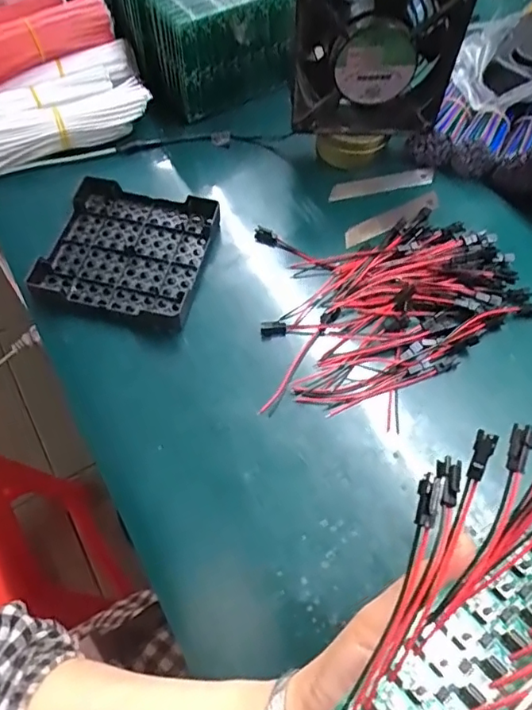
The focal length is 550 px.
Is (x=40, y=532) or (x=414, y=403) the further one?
(x=40, y=532)

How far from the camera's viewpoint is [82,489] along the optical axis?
40.95 inches

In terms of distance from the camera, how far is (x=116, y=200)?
441 millimetres

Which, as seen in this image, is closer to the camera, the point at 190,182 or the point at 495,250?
the point at 495,250

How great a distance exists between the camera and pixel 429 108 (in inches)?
16.89

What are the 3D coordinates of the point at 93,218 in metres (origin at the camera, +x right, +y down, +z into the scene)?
(-0.137, -0.109, 0.434)

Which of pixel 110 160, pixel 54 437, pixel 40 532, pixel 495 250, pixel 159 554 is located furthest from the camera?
pixel 54 437

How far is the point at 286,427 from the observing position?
1.212 feet

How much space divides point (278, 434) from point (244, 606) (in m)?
0.107

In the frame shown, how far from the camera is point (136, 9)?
0.441 m

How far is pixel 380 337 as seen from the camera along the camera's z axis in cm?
39.4

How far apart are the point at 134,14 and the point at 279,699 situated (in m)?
0.495

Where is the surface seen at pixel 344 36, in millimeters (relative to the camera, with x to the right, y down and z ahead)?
(55, -225, 387)

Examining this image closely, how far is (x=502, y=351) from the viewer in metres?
0.400

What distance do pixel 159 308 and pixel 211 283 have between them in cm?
4.7

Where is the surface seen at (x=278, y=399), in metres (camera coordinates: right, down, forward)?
(0.008, 0.031, 0.376)

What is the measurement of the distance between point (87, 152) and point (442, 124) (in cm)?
30.3

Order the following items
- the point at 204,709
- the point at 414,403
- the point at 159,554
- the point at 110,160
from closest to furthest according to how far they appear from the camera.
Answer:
the point at 204,709 → the point at 159,554 → the point at 414,403 → the point at 110,160

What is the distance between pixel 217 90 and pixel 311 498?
13.80 inches

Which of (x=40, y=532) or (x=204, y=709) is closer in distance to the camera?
(x=204, y=709)

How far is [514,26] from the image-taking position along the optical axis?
1.567 ft

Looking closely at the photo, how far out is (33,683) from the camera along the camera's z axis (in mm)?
280
